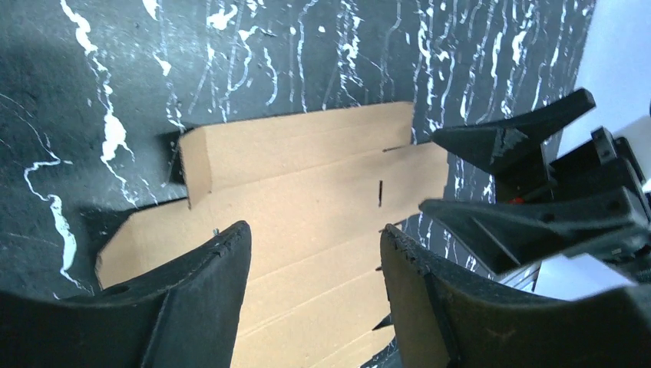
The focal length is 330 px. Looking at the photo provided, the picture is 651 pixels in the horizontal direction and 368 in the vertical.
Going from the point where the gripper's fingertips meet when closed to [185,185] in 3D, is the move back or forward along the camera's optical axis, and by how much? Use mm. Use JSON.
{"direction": "forward", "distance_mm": 81}

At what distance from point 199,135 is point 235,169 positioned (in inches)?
1.44

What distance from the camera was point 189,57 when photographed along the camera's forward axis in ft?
0.688

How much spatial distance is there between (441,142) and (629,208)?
0.492 ft

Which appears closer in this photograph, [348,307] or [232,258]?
[232,258]

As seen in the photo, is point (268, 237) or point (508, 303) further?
point (268, 237)

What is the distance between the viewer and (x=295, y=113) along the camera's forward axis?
10.54 inches

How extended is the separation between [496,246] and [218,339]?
0.215 meters

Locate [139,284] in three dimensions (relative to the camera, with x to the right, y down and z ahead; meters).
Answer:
(-0.043, 0.023, 0.078)

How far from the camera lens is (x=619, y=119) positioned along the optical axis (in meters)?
0.577

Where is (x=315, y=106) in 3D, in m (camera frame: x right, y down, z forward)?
(-0.003, -0.067, 0.277)

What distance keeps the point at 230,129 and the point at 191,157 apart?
0.116 feet

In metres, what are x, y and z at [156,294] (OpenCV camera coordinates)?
(-0.034, 0.022, 0.069)

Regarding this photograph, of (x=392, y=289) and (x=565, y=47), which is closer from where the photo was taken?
(x=392, y=289)

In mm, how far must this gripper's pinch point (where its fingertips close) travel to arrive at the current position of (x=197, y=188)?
117

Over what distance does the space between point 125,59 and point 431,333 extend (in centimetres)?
20.9

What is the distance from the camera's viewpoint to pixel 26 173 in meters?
0.178

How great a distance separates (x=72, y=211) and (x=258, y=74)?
0.148 metres

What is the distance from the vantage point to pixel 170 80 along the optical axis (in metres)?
0.208

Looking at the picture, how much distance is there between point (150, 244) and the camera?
22.7 centimetres

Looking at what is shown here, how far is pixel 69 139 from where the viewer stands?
0.608ft

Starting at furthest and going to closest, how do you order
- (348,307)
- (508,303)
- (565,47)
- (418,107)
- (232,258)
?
(565,47) → (348,307) → (418,107) → (232,258) → (508,303)

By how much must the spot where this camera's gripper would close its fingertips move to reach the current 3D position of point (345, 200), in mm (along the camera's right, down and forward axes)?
(28, -5, 177)

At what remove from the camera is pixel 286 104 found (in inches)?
10.25

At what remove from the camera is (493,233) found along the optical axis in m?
0.235

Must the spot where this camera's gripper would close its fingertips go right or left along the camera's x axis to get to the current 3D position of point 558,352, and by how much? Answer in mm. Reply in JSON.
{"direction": "right", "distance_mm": 34}

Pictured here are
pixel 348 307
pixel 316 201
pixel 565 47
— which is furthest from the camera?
pixel 565 47
